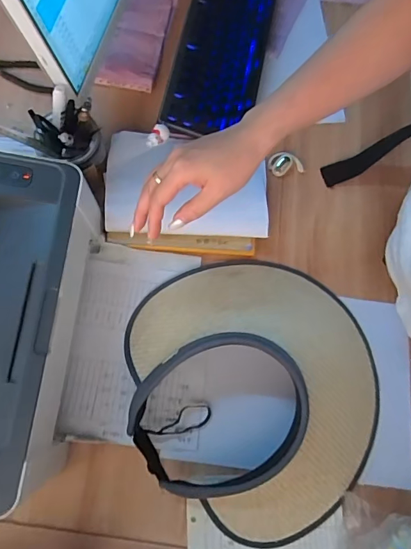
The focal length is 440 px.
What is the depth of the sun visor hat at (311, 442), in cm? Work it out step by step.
Opposite edges: (250, 261), (250, 547)
True size ≈ 32.0 cm
Apparent size = 547 − 261 = 286 px
Distance = focal length × true size / apparent size = 440 × 32.0 / 286 = 49.2 cm
